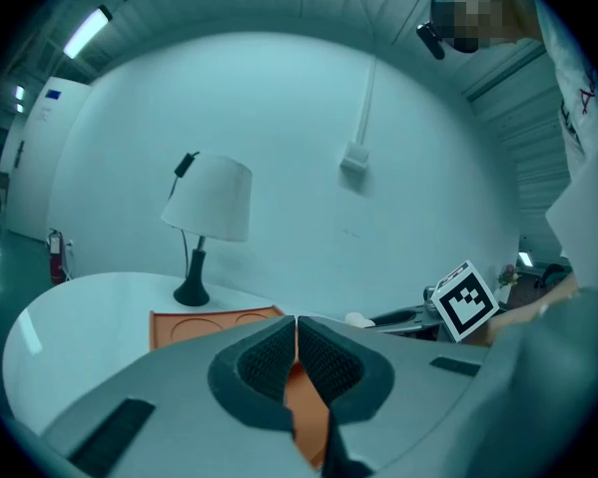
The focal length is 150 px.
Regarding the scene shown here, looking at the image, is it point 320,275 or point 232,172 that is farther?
point 320,275

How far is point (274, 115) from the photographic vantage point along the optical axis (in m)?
0.495

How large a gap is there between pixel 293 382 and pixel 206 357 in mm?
248

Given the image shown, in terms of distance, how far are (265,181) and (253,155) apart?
11.4 cm

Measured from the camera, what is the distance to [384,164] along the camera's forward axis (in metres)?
0.530

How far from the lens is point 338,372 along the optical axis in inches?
2.42

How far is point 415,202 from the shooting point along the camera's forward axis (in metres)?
0.544

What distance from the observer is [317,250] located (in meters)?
0.520

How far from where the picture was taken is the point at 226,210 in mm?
280

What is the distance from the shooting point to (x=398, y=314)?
215 millimetres

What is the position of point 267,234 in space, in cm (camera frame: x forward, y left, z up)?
(50.7, 10.9, 1.7)

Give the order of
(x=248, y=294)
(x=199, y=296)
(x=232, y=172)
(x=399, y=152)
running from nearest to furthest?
(x=232, y=172)
(x=199, y=296)
(x=248, y=294)
(x=399, y=152)

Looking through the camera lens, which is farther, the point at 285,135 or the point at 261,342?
the point at 285,135

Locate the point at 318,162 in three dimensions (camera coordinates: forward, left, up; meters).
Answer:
(0.511, -0.073, 0.278)

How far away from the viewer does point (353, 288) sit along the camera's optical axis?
0.530 metres

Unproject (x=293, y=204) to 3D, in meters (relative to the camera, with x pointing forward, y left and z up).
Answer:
(0.510, 0.020, 0.120)

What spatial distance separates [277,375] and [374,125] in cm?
80.6

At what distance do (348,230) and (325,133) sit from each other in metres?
0.382

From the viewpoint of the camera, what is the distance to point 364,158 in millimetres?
477

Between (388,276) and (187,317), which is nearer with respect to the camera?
(187,317)

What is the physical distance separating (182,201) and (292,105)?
1.871 ft

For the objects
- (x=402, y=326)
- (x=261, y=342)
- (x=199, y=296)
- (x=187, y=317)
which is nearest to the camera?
(x=261, y=342)

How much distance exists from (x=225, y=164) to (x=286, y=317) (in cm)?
31.0
